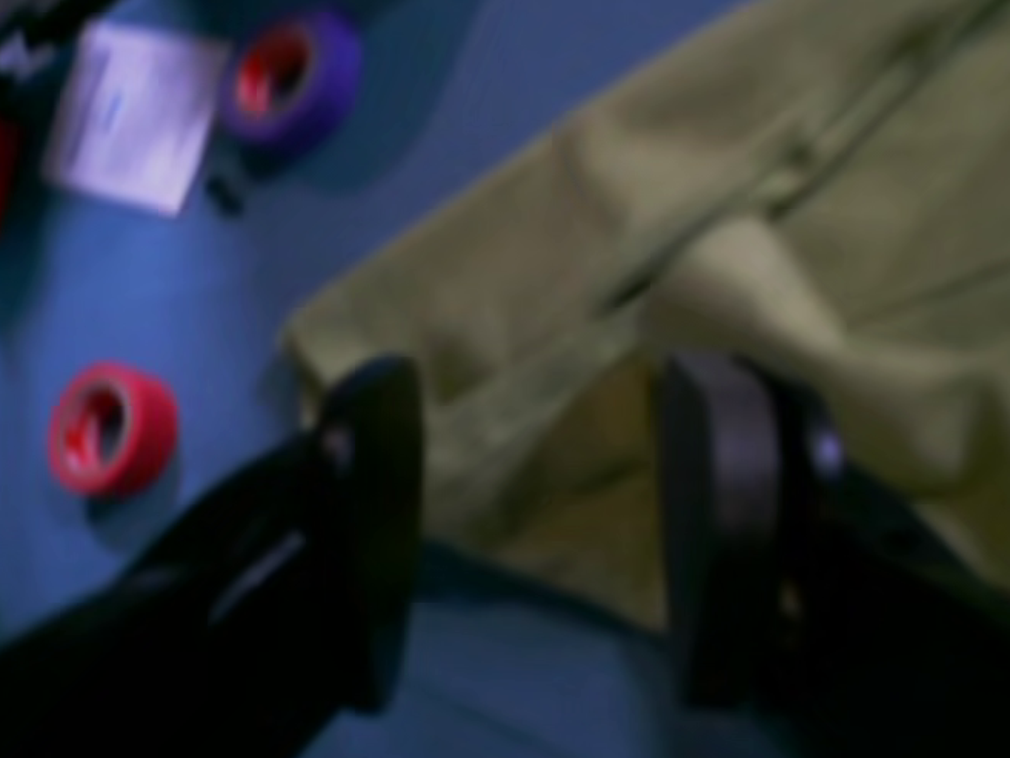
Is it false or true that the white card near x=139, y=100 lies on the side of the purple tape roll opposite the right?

true

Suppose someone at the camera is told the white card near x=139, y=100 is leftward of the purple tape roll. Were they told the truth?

yes

